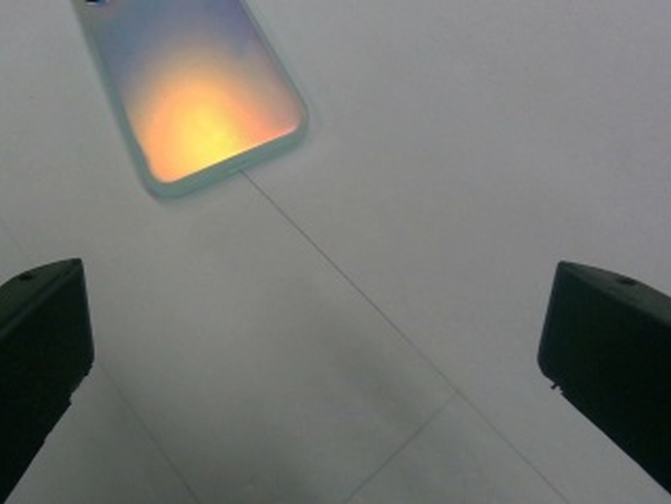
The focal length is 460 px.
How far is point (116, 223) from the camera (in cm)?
19.1
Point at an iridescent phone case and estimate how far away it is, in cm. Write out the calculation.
Position in the image: (202, 93)
Edges: (114, 103), (265, 41)
Apparent size = √((265 - 114)² + (103 - 41)²) = 163 px
True size ≈ 7.7 cm
Distance = focal length · true size / apparent size = 460 · 7.7 / 163 = 21.7 cm
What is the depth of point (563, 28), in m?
0.207
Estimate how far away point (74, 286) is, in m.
0.086
